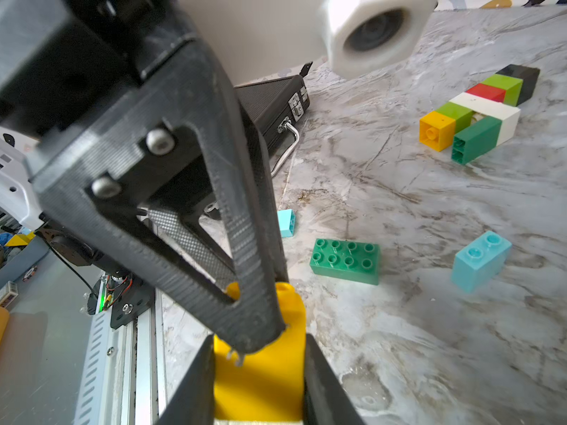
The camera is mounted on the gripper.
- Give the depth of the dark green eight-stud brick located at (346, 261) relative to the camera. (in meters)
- 0.244m.
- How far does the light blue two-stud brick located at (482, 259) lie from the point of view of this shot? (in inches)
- 7.4in.
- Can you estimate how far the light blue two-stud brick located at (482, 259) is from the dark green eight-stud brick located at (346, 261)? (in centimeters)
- 9.9cm.
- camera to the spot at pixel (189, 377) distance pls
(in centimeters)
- 6.9cm.
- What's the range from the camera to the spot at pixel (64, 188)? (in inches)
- 2.4in.
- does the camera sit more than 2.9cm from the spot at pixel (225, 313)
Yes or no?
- Yes.
